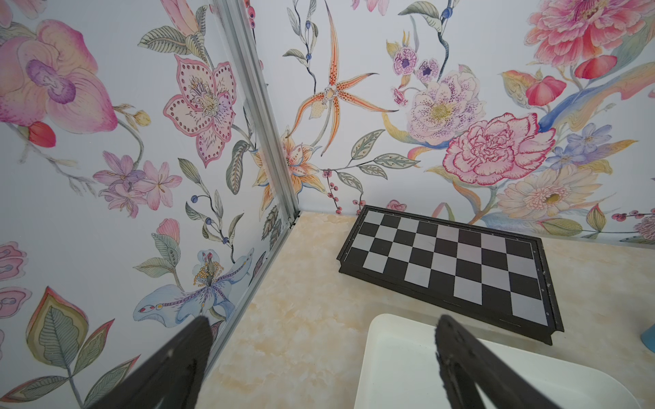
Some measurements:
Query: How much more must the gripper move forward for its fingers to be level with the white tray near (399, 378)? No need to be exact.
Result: about 11 centimetres
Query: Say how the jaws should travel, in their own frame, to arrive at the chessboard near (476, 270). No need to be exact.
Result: right 24 centimetres, down 17 centimetres and forward 21 centimetres
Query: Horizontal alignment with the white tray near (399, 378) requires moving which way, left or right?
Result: right
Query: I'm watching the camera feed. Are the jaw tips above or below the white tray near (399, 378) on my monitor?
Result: above
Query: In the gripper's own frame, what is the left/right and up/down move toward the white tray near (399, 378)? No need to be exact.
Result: right 10 centimetres and down 25 centimetres
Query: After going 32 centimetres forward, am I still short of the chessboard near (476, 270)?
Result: no
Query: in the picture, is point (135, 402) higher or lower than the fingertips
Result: lower
